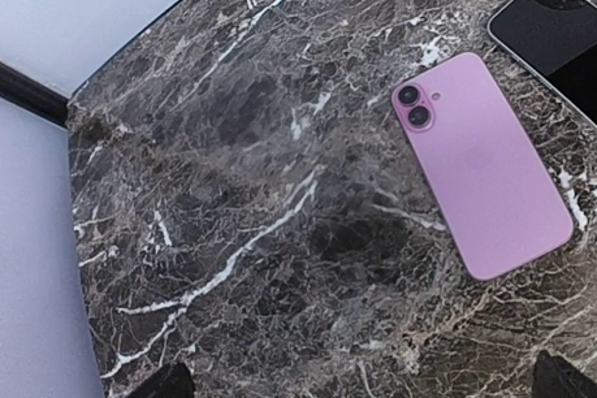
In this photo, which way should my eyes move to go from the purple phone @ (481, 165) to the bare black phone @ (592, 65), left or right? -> Right.
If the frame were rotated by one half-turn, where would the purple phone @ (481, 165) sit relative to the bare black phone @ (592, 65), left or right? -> Right.
